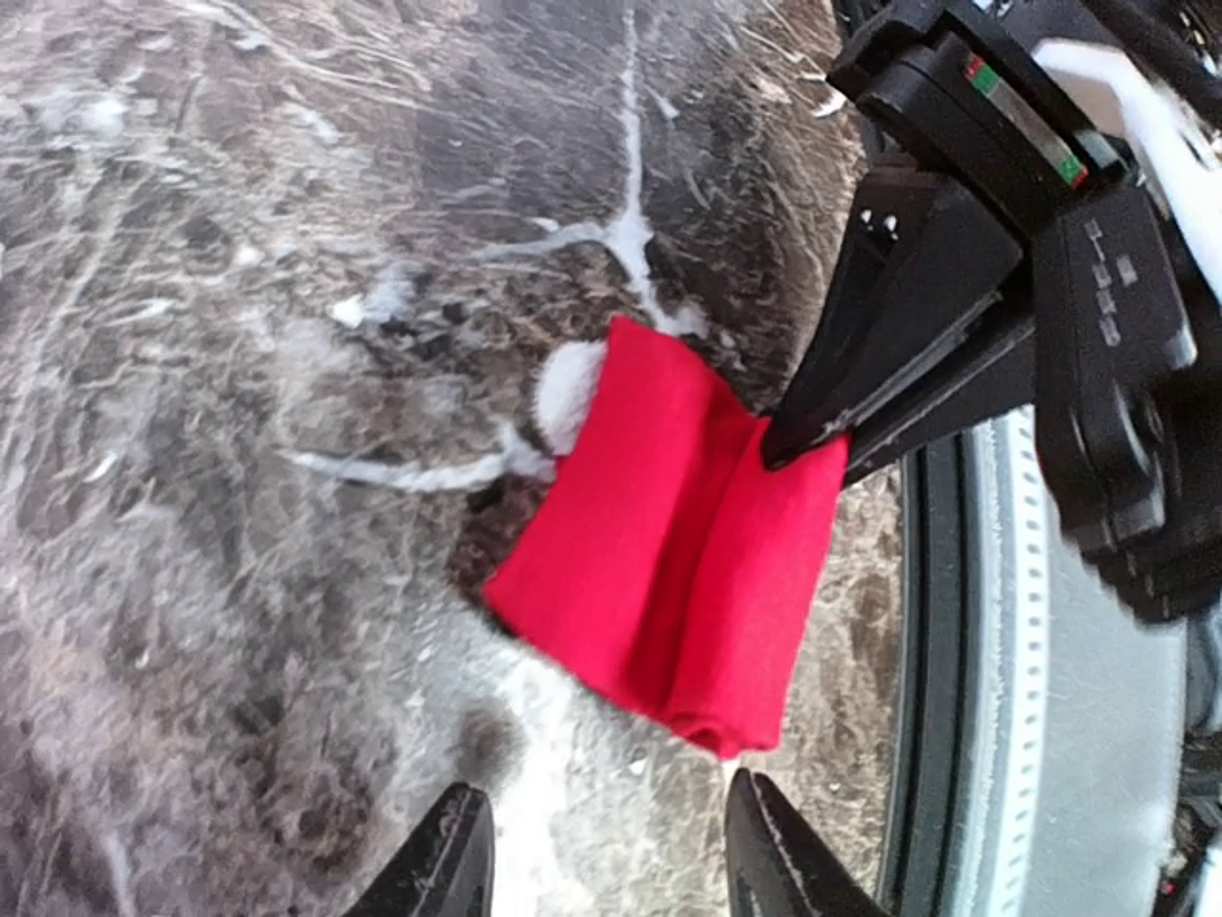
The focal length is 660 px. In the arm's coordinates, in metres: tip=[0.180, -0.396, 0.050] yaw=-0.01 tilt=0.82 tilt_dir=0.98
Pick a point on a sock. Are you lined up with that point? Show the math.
Sock: pixel (657, 554)
Where the gripper would land if it went straight down: (513, 760)
Offset right in the image ~ 0.030 m
Offset up in the image ~ 0.042 m
Image right, in the arm's axes = (cos(yaw), sin(yaw)) = (cos(-0.01), sin(-0.01)) = (1.000, -0.010)
Image up, in the arm's axes = (-sin(yaw), cos(yaw)) = (0.010, 1.000)
Move = offset right * image right + offset up * image up = 0.030 * (1.000, -0.010) + 0.042 * (0.010, 1.000) = (0.030, 0.042) m
New position = tip + move = (0.180, -0.396) + (0.030, 0.042) = (0.210, -0.354) m
Distance to move = sqrt(0.030**2 + 0.042**2) = 0.052 m
Lined up (within 0.02 m)? 0.052 >= 0.02, so no
